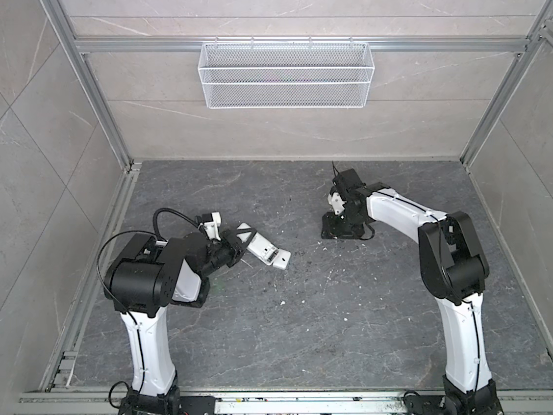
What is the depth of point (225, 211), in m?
1.095
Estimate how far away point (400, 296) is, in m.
0.925
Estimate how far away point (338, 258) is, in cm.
99.5
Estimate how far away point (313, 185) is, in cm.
115.8
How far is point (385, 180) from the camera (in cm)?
118.2
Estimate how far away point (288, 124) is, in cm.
115.1
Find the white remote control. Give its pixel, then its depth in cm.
(261, 246), 94.1 cm
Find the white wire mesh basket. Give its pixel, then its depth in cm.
(252, 72), 97.7 cm
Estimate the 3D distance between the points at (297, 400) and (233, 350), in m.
0.179
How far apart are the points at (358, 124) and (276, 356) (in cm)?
73.2
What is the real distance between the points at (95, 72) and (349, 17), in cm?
70.6
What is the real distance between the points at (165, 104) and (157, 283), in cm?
70.3
